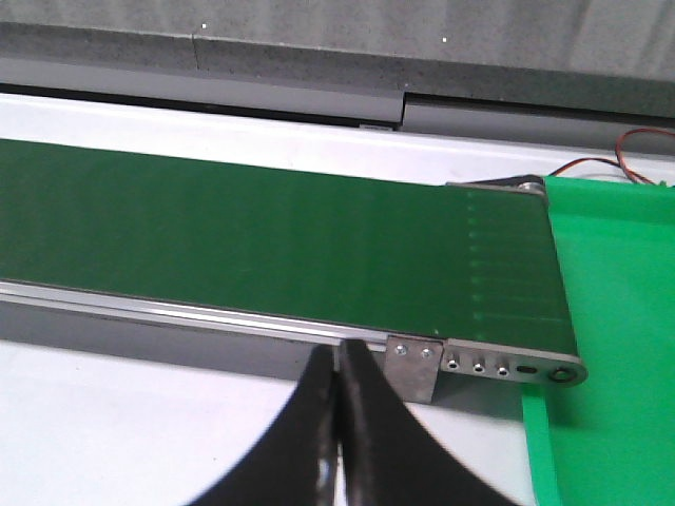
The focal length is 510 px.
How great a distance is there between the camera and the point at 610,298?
383 millimetres

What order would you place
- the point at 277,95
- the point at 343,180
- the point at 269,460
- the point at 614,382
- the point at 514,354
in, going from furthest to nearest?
the point at 277,95 > the point at 343,180 > the point at 614,382 > the point at 514,354 > the point at 269,460

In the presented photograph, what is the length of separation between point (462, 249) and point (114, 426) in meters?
0.24

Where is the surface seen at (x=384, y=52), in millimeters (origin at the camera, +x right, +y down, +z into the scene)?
(40, -176, 479)

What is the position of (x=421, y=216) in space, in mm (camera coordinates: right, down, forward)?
(56, -18, 359)

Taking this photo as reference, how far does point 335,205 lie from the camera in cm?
36.6

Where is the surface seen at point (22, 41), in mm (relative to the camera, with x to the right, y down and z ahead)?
(-328, -207, 535)

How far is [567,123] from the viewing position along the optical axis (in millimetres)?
505

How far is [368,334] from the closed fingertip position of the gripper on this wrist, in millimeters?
175

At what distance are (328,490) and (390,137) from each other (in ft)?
1.61

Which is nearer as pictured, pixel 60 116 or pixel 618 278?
pixel 618 278

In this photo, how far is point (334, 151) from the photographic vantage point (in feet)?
1.69

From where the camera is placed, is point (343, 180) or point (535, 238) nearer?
point (535, 238)

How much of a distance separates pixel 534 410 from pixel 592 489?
51 millimetres

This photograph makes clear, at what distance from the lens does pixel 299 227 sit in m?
0.35

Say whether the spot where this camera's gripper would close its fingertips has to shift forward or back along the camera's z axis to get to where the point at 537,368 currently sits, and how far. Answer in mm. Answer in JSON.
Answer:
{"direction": "forward", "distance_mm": 165}

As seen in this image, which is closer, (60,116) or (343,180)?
(343,180)

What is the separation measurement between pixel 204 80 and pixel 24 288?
0.31 m

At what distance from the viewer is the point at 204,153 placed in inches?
20.16

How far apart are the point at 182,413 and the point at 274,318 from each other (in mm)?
88

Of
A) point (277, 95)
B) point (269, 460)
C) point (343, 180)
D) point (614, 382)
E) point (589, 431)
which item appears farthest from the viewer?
point (277, 95)

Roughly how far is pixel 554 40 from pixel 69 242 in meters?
0.46

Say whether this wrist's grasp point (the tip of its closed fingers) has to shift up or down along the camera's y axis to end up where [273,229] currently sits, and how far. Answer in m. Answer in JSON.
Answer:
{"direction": "up", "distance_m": 0.041}

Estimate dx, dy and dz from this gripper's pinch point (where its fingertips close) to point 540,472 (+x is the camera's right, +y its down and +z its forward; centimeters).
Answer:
(10.3, 8.8, 15.3)

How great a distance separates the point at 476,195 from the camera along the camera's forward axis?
37.5 cm

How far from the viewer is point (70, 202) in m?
0.36

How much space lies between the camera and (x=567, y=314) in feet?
0.98
